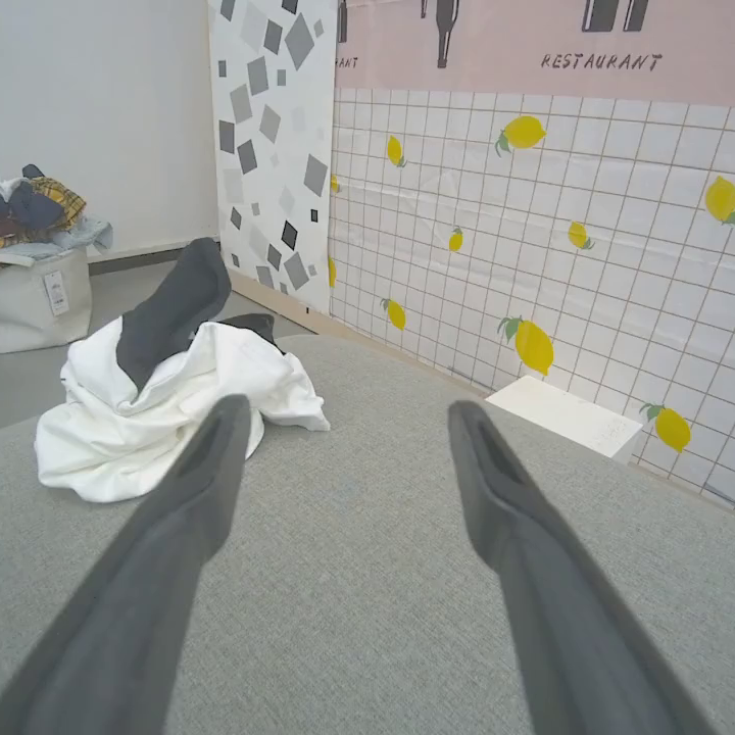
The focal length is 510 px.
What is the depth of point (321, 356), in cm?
54.5
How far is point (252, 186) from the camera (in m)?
1.457
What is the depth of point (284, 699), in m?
0.222
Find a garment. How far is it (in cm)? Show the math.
Position in the image: (114, 435)
Edge pixels: (35, 441), (279, 354)
Apparent size = √((279 - 35)² + (441 - 354)²) = 259 px
Physical size ≈ 18.2 cm
Distance from the camera = focal length × physical size / apparent size = 510 × 18.2 / 259 = 35.8 cm
